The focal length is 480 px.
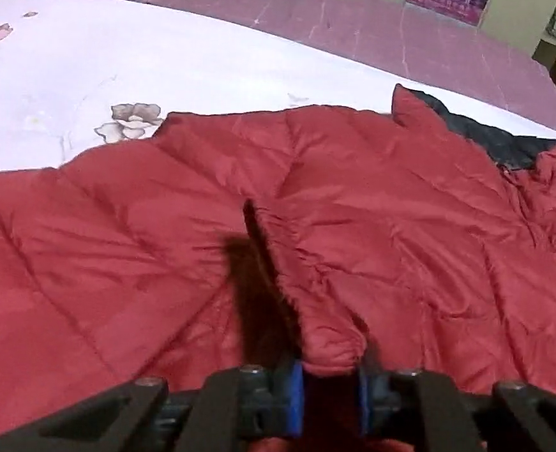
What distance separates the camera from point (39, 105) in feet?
1.28

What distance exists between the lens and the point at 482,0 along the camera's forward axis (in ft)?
6.65

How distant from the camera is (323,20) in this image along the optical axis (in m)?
1.50

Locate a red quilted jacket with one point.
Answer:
(440, 251)

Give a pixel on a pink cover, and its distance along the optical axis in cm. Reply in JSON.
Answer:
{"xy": [376, 28], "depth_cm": 154.2}

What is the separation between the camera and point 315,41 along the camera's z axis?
135.1 centimetres

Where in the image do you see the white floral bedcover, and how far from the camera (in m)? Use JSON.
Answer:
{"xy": [25, 79], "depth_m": 0.414}

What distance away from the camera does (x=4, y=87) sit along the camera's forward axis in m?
0.40

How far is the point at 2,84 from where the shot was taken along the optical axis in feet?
1.32

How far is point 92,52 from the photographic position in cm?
46.5

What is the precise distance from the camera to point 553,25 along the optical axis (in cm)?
235.2
